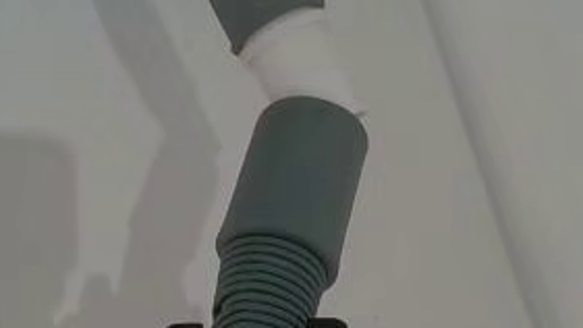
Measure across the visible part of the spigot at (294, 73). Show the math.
True size ~ 1.8 cm
Edges: (263, 85), (339, 58)
Apparent size = sqrt((339 - 263)**2 + (85 - 58)**2) = 81 px
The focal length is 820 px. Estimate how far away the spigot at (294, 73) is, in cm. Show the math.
Distance from the camera = focal length * true size / apparent size = 820 * 1.8 / 81 = 18.2 cm
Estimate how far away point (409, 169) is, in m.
0.341
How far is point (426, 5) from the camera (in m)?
0.382
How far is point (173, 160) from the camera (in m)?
0.284
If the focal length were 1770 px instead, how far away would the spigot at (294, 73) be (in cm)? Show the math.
Distance from the camera = focal length * true size / apparent size = 1770 * 1.8 / 81 = 39.3 cm
